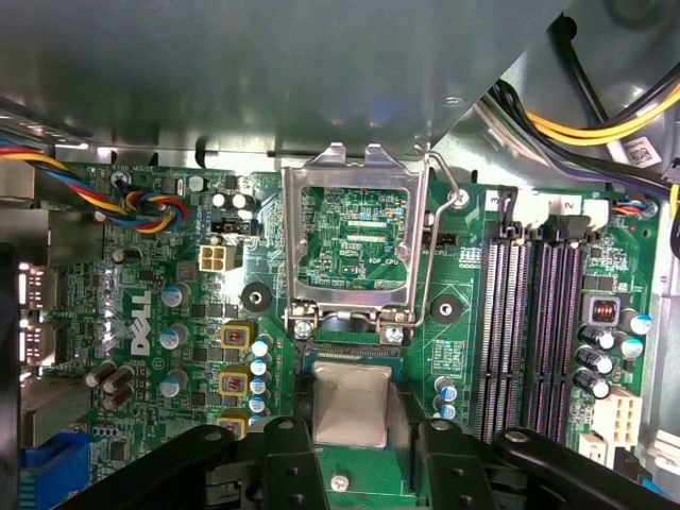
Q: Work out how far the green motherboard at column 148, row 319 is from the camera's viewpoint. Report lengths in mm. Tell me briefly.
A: Around 168 millimetres.
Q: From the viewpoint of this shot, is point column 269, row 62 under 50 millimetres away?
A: no
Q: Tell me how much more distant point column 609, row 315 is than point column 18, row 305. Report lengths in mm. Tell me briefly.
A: About 41 millimetres further away.
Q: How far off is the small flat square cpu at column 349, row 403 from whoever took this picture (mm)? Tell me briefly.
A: It's roughly 161 millimetres from the lens.
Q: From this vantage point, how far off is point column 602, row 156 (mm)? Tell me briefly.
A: 162 millimetres or so.
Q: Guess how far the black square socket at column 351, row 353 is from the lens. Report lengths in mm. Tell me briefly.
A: Roughly 163 millimetres from the viewpoint.
